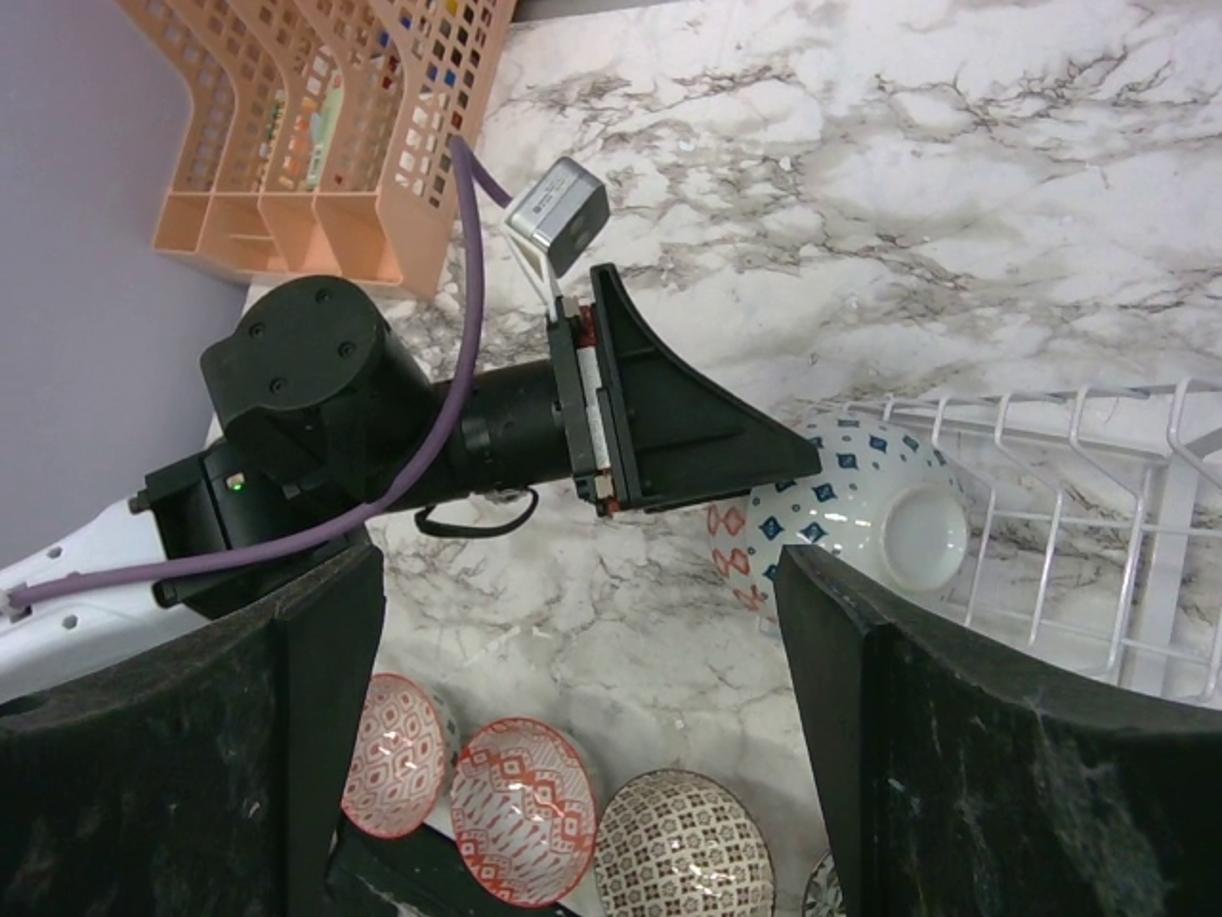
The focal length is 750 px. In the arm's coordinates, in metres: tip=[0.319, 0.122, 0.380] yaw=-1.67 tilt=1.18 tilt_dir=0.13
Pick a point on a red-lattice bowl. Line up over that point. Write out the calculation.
Red-lattice bowl: at (524, 810)
Where the gripper would land: (883, 612)
Error right in the image: about -0.225 m
Error up in the image: about -0.121 m
Image right, in the arm's axes = (cos(yaw), sin(yaw)) = (cos(-1.67), sin(-1.67)) = (-0.099, -0.995)
Image up, in the arm's axes = (-sin(yaw), cos(yaw)) = (0.995, -0.099)
Move = error right * image right + error up * image up = -0.225 * (-0.099, -0.995) + (-0.121) * (0.995, -0.099) = (-0.098, 0.236) m
Goal = tip + move = (0.319, 0.122) + (-0.098, 0.236) = (0.221, 0.358) m
Length of the move = sqrt((-0.098)^2 + 0.236^2) = 0.256 m
Already lined up (within 0.02 m)? 0.256 >= 0.02, so no
